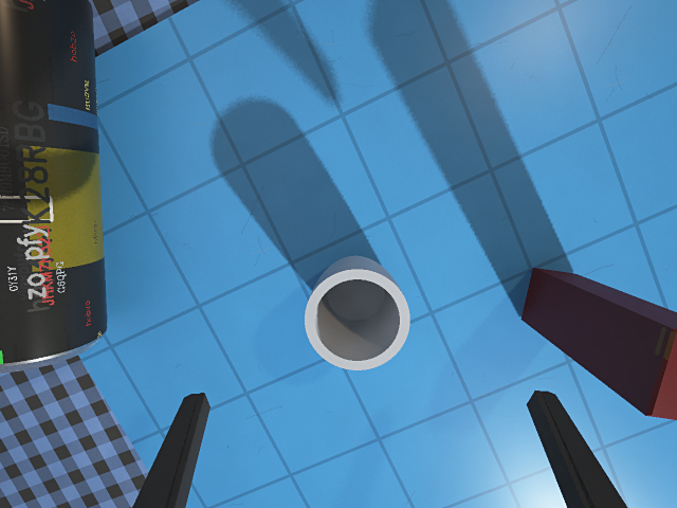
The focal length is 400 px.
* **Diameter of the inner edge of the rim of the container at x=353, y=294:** 0.03 m
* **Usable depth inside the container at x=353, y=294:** 0.04 m
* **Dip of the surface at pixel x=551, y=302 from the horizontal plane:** 90 deg
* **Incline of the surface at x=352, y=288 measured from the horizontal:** 0 deg
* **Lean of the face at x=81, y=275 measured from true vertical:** 11 deg
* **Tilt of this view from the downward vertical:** 10 deg
